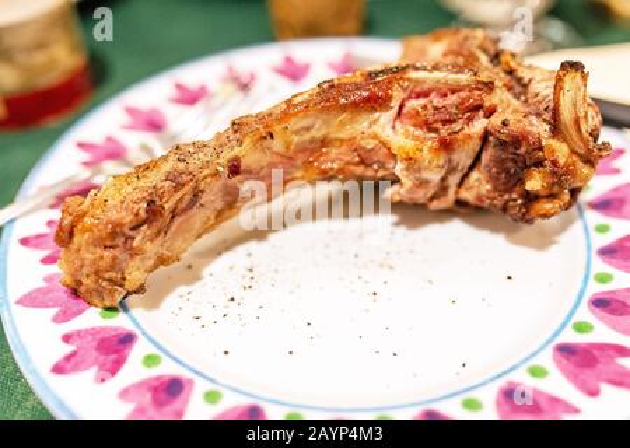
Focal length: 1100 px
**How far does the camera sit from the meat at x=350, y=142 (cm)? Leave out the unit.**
38.9

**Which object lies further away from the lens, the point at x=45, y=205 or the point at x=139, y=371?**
point at x=45, y=205

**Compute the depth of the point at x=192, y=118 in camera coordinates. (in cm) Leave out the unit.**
47.0

